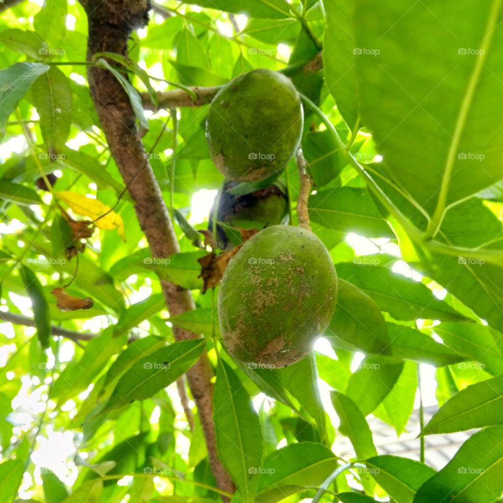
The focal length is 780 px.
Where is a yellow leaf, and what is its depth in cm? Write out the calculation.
Location: (94, 211)
Edge pixels: (59, 191), (123, 229)
Span in the image = √((123 - 59)² + (229 - 191)²) = 74 px
Real span ≈ 4.8 cm
Distance from the camera = focal length · real span / span in the image = 780 · 4.8 / 74 = 50.6 cm
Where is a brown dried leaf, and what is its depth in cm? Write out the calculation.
Location: (215, 267)
Edge pixels: (200, 292), (239, 244)
Span in the image = √((239 - 200)² + (292 - 244)²) = 62 px
Real span ≈ 3.5 cm
Distance from the camera = focal length · real span / span in the image = 780 · 3.5 / 62 = 44.0 cm
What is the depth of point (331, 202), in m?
0.497
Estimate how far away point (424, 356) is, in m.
0.469
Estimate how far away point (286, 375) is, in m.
0.459
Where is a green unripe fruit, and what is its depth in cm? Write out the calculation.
Location: (277, 296)
Edge pixels: (253, 362), (302, 228)
Span in the image = √((302 - 253)² + (362 - 228)²) = 143 px
Real span ≈ 7.3 cm
Distance from the camera = focal length · real span / span in the image = 780 · 7.3 / 143 = 39.8 cm
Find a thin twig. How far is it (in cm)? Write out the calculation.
Location: (303, 190)
Edge pixels: (299, 146), (304, 228)
Span in the image = √((304 - 299)² + (228 - 146)²) = 82 px
Real span ≈ 4.8 cm
Distance from the camera = focal length · real span / span in the image = 780 · 4.8 / 82 = 45.7 cm
